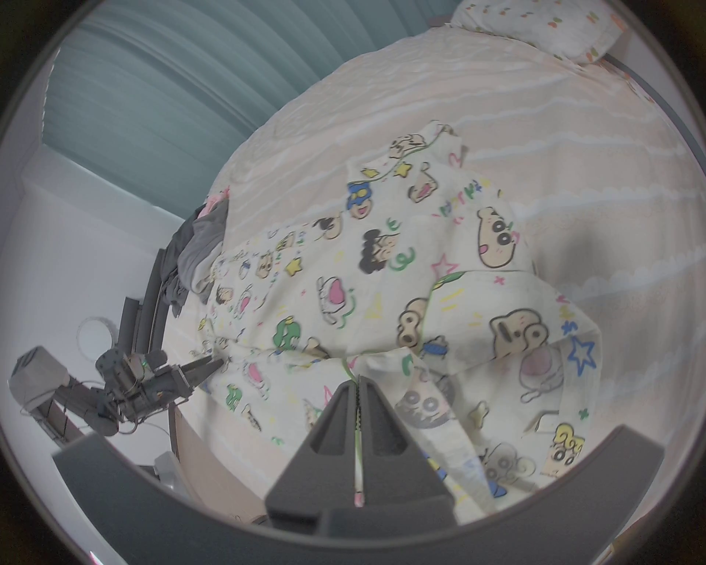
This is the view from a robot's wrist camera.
deeper object, the spot at pixel (464, 203) vs the spot at pixel (501, 432): The spot at pixel (464, 203)
further back: the spot at pixel (191, 203) or the spot at pixel (190, 272): The spot at pixel (191, 203)
distance camera to the spot at pixel (298, 154): 36.0 cm
